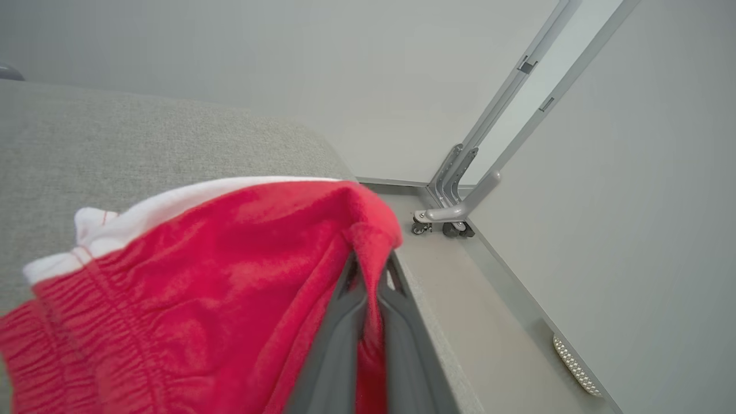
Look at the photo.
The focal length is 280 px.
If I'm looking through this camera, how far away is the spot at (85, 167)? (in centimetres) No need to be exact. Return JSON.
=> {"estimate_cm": 18}
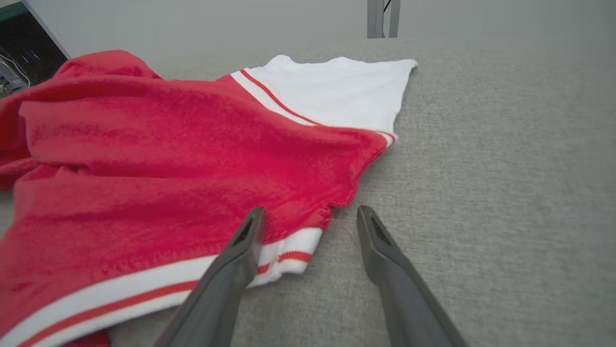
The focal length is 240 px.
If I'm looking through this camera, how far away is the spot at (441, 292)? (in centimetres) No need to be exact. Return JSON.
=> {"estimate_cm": 9}
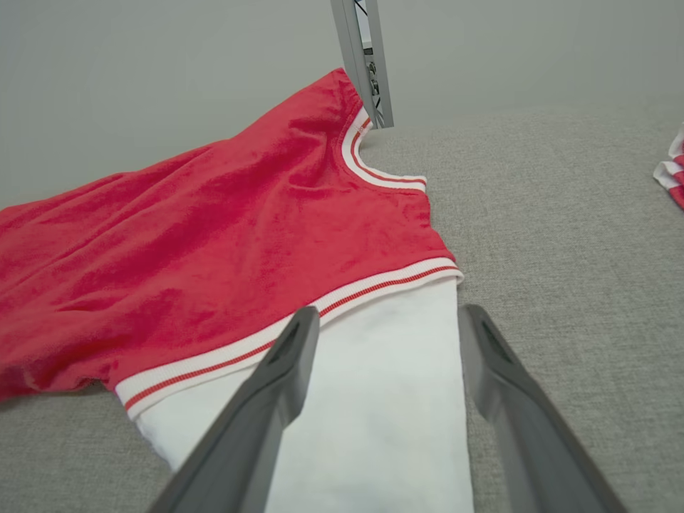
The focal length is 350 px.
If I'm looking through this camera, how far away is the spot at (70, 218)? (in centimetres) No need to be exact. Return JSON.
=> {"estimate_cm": 28}
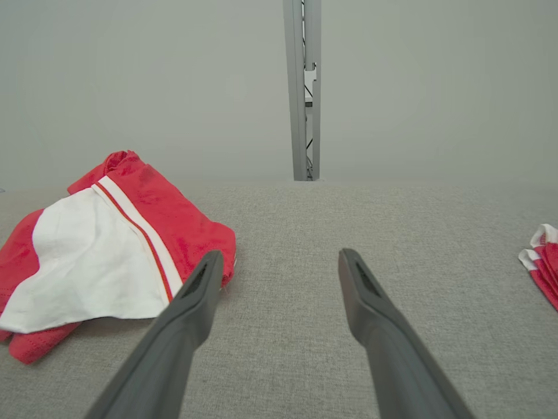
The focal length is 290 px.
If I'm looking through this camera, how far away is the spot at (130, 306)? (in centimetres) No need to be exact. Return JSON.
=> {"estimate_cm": 20}
